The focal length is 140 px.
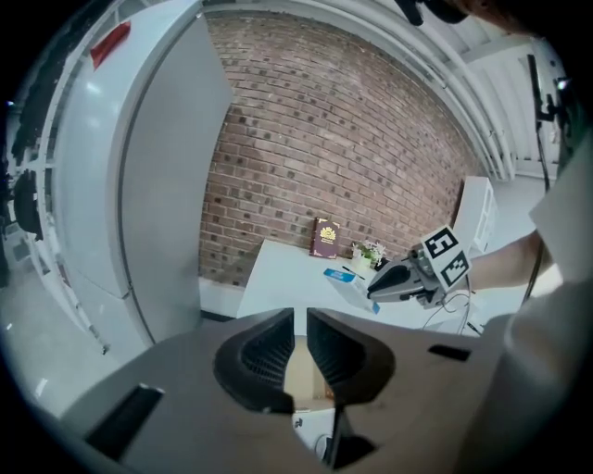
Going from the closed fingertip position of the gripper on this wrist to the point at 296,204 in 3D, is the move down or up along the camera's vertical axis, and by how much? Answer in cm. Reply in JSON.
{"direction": "up", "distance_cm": 25.6}

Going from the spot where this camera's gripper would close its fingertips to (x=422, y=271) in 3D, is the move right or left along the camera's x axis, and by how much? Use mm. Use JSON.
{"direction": "right", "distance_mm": 212}

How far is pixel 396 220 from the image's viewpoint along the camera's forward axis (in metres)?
0.940

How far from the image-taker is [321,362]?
7.8 centimetres

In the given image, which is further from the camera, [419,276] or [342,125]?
[342,125]

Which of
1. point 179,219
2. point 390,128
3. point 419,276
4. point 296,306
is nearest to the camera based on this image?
point 419,276

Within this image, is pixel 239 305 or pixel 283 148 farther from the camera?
pixel 239 305

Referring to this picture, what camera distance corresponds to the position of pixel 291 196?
78.8 cm

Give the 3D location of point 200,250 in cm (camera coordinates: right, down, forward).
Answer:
(-64.6, 8.0, 80.0)

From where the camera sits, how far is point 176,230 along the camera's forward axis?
1.556ft

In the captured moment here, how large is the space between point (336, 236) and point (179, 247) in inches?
32.75

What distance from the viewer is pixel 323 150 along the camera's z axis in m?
0.728

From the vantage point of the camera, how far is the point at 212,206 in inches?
28.93

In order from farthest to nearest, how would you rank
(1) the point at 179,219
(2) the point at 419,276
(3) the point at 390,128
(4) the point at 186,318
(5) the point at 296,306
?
(3) the point at 390,128, (4) the point at 186,318, (1) the point at 179,219, (5) the point at 296,306, (2) the point at 419,276

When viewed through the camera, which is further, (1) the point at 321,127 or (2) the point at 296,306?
(1) the point at 321,127

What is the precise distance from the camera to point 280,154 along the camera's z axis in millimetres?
704

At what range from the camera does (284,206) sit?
2.627ft

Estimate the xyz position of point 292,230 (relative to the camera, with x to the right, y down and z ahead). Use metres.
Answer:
(-0.042, -0.045, 0.852)

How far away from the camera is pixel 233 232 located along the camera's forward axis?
2.627ft

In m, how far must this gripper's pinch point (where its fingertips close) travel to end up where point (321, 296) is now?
0.389

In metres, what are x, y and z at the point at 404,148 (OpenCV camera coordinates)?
(0.774, -0.663, 0.774)

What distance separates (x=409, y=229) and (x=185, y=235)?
4.980 feet

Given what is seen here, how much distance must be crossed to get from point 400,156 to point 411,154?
0.134 metres

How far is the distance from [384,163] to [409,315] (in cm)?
91.0

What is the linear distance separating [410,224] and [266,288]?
1.192 meters

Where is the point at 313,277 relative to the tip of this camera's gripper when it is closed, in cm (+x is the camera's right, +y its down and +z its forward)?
(5.3, 11.3, 46.6)

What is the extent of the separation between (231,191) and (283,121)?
499 millimetres
